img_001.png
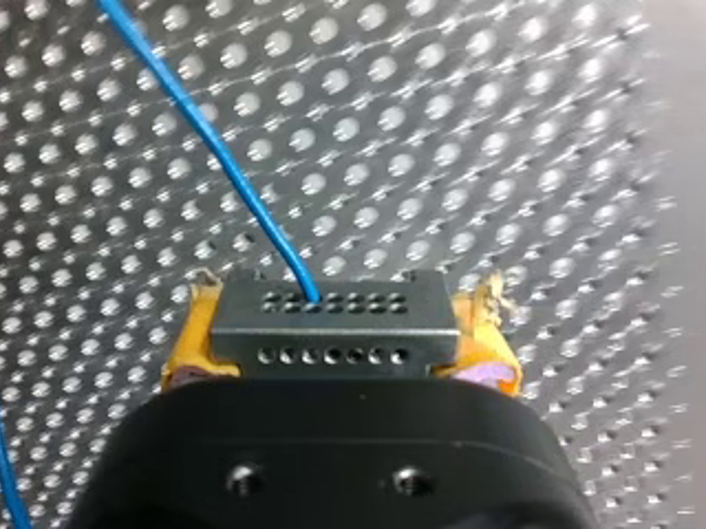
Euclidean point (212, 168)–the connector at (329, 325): 19.9 cm.
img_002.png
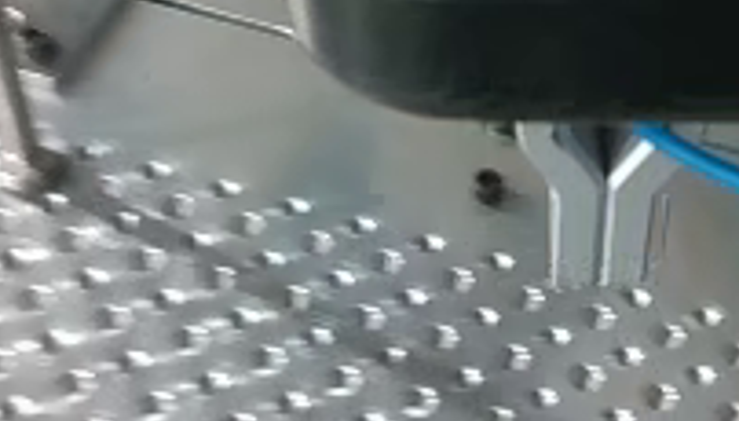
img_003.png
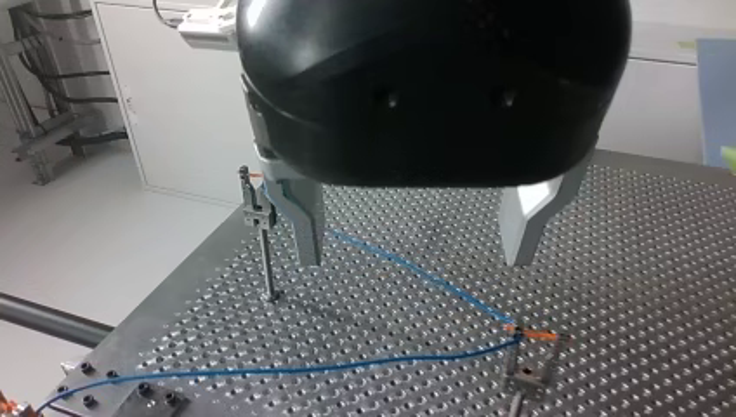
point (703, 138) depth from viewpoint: 101.4 cm.
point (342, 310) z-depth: 58.9 cm.
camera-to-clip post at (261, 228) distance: 54.8 cm.
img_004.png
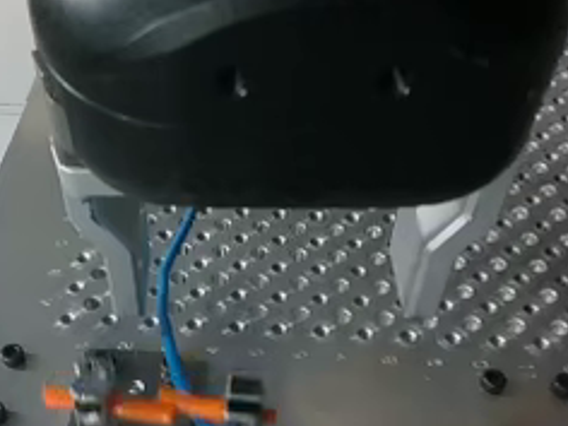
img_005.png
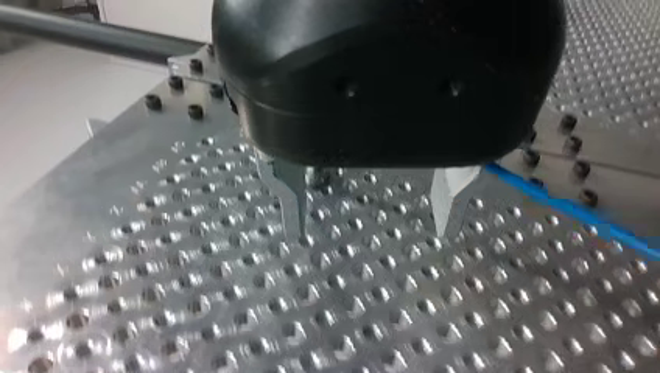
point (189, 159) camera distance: 27.1 cm.
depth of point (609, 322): 20.6 cm.
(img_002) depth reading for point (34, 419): 27.4 cm.
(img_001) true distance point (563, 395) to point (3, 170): 28.9 cm.
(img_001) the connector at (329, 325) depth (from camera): 11.6 cm.
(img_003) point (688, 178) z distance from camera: 84.0 cm.
